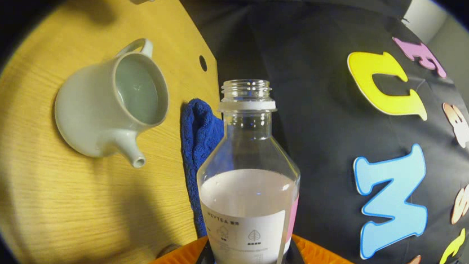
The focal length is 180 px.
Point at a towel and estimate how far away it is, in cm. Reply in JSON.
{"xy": [200, 126], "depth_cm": 33.8}
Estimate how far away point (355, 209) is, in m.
0.45
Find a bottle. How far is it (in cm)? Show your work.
Pixel: (248, 174)
Opposite edges: (197, 183), (298, 191)
Apparent size = √((298 - 197)² + (191 - 183)²) = 101 px
True size ≈ 5.0 cm
Depth = focal length · true size / apparent size = 180 · 5.0 / 101 = 8.9 cm
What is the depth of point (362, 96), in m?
0.48
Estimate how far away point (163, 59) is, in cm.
29.0
